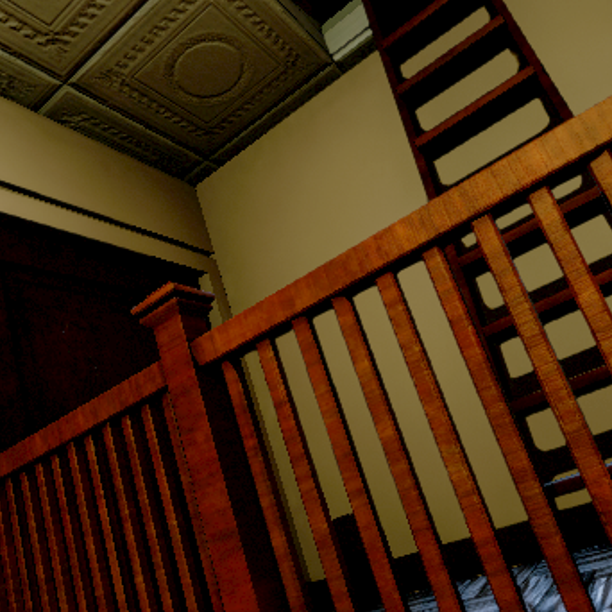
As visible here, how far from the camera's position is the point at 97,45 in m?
2.81

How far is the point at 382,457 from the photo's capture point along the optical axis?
294 cm

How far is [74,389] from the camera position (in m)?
2.57

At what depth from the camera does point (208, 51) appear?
302cm

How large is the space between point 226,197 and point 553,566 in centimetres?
327

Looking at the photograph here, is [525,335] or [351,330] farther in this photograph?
[351,330]

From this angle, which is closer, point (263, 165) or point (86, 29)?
point (86, 29)

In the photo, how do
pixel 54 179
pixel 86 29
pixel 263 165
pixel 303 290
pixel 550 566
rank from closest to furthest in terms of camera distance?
1. pixel 550 566
2. pixel 303 290
3. pixel 86 29
4. pixel 54 179
5. pixel 263 165

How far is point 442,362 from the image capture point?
2845 millimetres

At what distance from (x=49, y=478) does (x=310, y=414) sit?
1784 millimetres

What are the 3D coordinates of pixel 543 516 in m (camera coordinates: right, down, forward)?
(0.39, 0.34, 0.89)

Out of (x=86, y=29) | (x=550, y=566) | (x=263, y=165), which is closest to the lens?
(x=550, y=566)

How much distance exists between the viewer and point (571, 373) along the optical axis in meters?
2.51

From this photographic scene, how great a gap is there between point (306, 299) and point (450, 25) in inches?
85.4

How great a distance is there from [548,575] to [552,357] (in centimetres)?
162

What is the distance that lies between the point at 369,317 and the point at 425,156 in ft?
2.99

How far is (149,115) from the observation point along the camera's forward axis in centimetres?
329

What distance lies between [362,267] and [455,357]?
6.04ft

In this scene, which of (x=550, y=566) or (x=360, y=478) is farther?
(x=360, y=478)

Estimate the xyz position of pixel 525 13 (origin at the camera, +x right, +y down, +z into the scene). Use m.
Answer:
(1.09, -1.43, 2.91)

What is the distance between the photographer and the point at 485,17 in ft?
9.91

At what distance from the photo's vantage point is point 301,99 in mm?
3533

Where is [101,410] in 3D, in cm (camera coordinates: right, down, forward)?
(-52, 27, 147)
